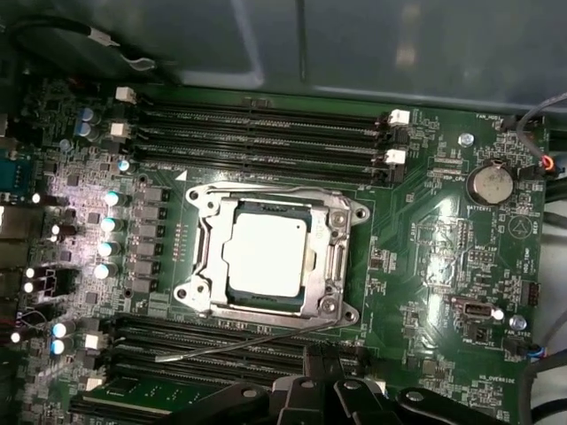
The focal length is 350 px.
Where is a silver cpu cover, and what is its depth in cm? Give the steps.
Pixel: (272, 243)
Endpoints: (194, 246), (346, 262)
Apparent size = √((346 - 194)² + (262 - 246)²) = 153 px
Physical size ≈ 8.3 cm
Depth = focal length × physical size / apparent size = 350 × 8.3 / 153 = 19.0 cm
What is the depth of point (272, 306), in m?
0.192
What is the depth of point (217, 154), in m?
0.199
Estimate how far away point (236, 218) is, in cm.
19.3
